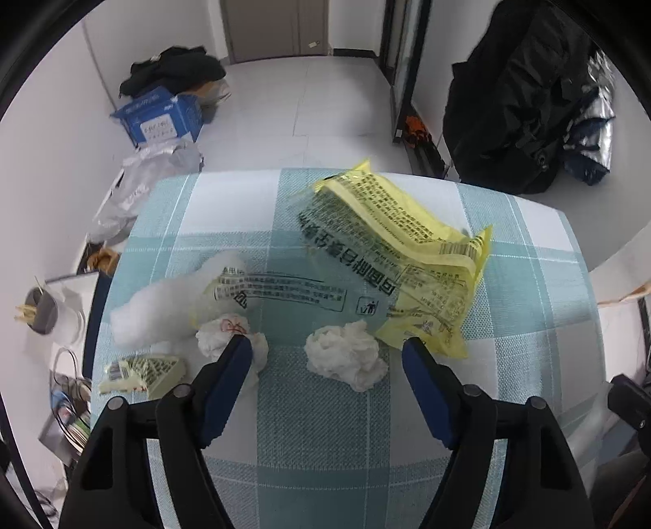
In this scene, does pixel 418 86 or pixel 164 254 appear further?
pixel 418 86

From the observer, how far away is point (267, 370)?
12.7 cm

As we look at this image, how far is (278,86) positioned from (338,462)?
5.369ft

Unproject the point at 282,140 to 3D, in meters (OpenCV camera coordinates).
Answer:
(-0.169, -0.541, 0.879)

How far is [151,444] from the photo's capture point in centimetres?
10.1

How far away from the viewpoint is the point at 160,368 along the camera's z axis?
0.364ft

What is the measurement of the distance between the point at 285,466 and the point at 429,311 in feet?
0.38

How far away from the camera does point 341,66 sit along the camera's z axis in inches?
52.63

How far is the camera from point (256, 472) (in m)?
0.10

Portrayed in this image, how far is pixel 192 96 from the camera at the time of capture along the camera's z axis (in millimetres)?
766

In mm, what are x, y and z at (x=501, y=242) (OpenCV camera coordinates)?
(140, -28, 163)

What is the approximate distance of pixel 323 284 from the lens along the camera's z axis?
14.8 centimetres

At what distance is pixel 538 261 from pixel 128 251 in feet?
1.12

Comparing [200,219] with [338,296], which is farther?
[200,219]

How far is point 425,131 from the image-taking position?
2.592ft

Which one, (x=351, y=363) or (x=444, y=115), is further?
(x=444, y=115)

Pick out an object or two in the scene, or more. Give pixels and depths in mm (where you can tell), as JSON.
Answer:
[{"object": "yellow plastic wrapper", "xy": [403, 252], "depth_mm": 140}, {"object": "clear printed bag", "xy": [285, 289]}, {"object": "checked tablecloth", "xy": [326, 423], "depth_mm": 116}, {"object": "black backpack", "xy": [513, 98]}, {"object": "blue box", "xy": [161, 116], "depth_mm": 703}, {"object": "small yellow packet", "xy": [140, 372], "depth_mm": 107}]

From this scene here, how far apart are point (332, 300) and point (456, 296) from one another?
70 mm
